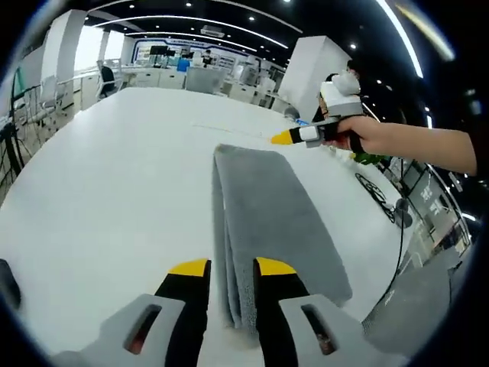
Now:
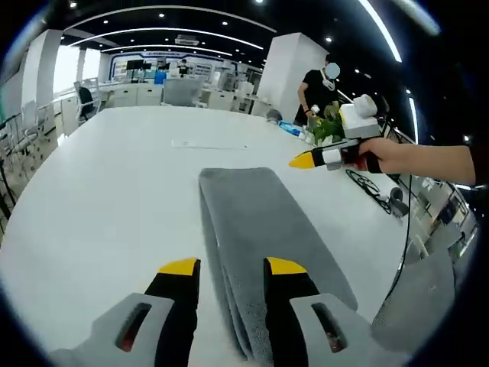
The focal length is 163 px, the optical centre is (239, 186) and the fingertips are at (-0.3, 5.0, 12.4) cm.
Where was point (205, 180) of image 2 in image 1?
[220, 155]
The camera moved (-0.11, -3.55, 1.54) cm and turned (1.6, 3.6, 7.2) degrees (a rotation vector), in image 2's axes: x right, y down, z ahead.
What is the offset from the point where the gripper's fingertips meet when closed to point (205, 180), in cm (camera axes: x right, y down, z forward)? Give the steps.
In image 1: (220, 155)
Lens distortion: small
Without the rotation = (220, 155) rotated by (-1.6, -3.6, -7.2) degrees = (206, 163)
Shift in y = 163 − 180 = -17 px
Pixels from centre = 163 − 186 = -23 px
Depth = (focal length × move down − pixels from centre × move ahead) / shift = (163 × (-3.55) − (-23) × 1.54) / (-17) = (-578.65 − (-35.42)) / (-17) = -543.23 / (-17) = 32.0 cm
Right of the camera = (x − centre x) × depth / focal length = (205 − 239) × 32.0 / 163 = -6.7 cm
Down from the camera = (y − centre y) × depth / focal length = (180 − 186) × 32.0 / 163 = -1.2 cm
From the fingertips = (right, down, depth) − fingertips = (-6.7, -1.2, 32.0) − (-0.3, 5.0, 12.4) = (-6.4, -6.2, 19.6) cm
Is that point where the fingertips would close? no
